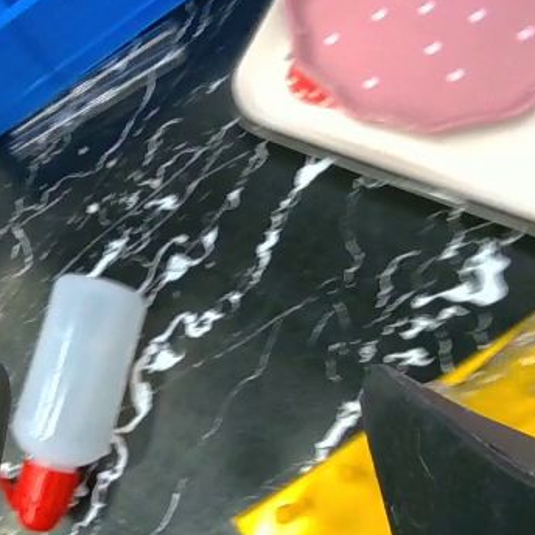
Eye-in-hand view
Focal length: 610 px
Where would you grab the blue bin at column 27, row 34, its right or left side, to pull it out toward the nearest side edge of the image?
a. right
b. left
b
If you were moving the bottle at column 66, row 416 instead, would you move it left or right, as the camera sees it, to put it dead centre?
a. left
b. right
b
